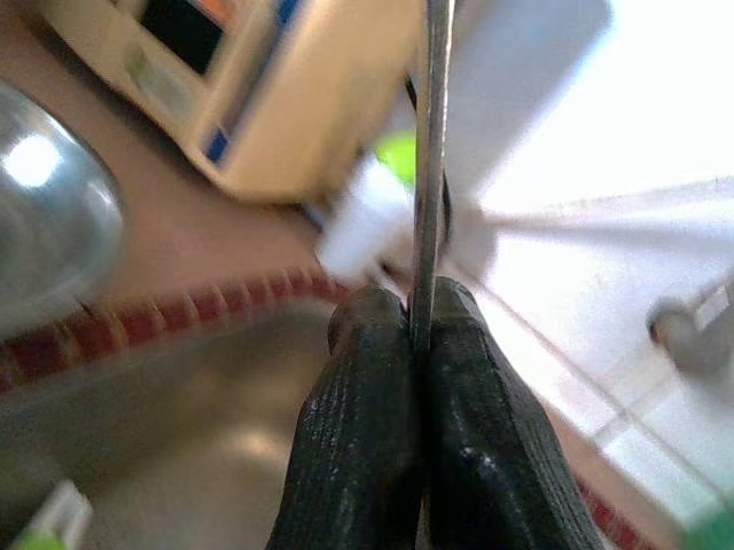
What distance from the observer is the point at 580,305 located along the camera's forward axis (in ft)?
1.173

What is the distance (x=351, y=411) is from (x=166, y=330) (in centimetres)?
16.4

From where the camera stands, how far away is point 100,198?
180 mm

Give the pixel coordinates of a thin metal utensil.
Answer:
(432, 138)

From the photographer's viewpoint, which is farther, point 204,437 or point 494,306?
point 494,306

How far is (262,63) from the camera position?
0.820 ft

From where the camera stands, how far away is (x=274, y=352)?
29.1 cm

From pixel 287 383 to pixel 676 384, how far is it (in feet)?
0.939

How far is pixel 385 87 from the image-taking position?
337 millimetres

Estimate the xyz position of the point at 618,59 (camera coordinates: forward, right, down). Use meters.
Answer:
(0.325, 0.181, -0.150)

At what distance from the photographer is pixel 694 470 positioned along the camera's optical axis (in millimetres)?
342

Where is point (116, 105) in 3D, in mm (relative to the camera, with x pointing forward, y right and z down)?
(322, -176, -115)

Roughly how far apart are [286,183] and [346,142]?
0.226ft

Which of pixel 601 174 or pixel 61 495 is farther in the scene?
pixel 601 174

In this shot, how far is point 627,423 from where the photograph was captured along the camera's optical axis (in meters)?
0.356

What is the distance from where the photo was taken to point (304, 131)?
0.925 feet

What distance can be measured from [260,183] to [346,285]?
0.303 ft

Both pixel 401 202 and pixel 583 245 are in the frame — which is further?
pixel 583 245
